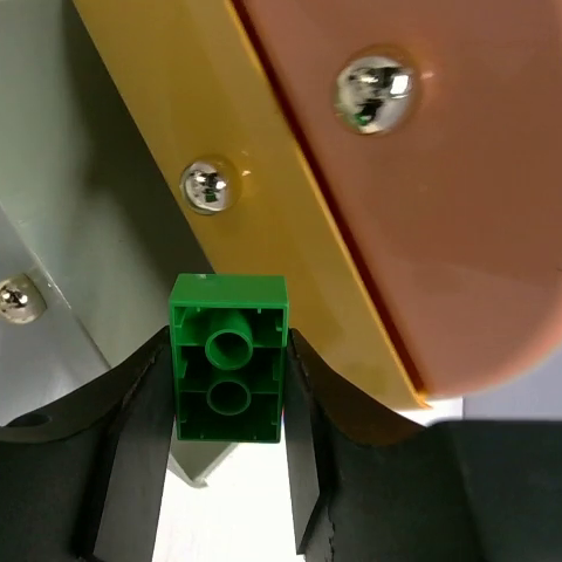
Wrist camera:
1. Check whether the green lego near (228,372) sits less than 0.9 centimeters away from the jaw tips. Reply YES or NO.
NO
